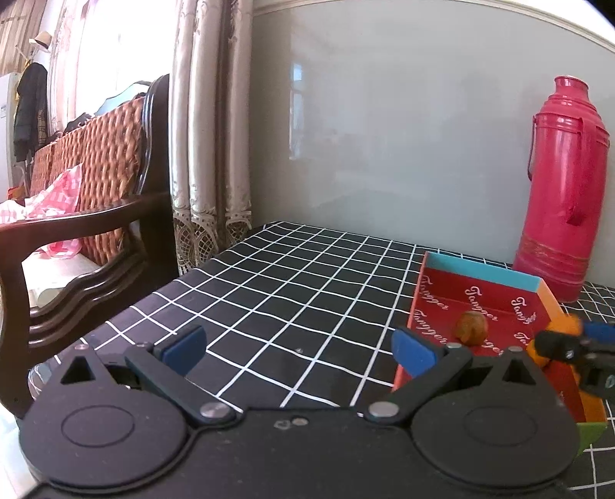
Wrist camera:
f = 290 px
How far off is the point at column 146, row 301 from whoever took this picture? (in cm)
30.1 cm
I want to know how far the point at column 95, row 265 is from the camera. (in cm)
63.0 cm
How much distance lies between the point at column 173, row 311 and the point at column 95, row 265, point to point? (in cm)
53.9 cm
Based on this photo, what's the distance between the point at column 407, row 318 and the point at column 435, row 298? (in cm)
6.4 cm
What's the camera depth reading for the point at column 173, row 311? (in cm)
29.0 cm
